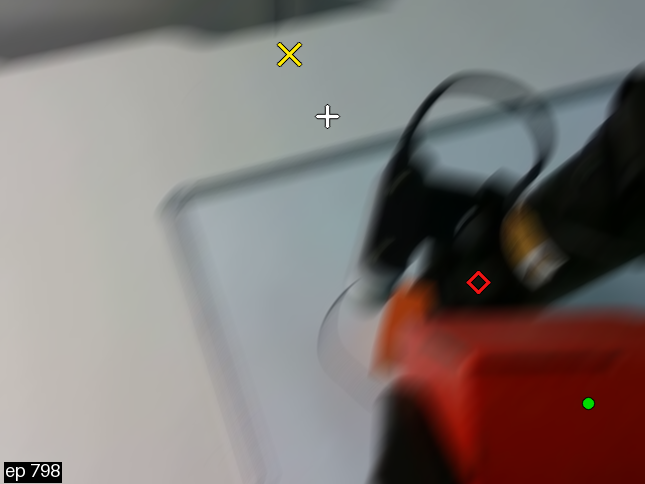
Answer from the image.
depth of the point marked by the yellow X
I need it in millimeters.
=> 674
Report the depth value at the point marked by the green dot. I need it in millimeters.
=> 89
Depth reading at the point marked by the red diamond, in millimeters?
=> 345
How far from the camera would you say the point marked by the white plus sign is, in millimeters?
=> 624
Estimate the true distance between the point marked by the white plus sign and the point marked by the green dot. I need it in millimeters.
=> 559
